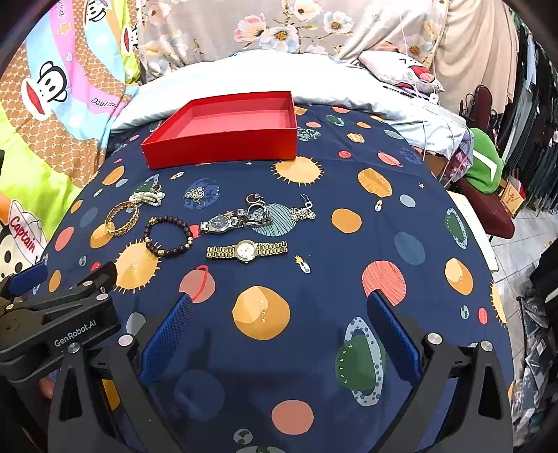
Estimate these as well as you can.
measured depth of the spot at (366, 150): 331 mm.
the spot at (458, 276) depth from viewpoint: 180 mm.
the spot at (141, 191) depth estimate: 269 mm.
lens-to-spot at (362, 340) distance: 150 mm.
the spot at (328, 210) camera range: 239 mm.
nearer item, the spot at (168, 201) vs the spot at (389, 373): The spot at (389, 373).
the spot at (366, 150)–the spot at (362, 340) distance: 305 mm.
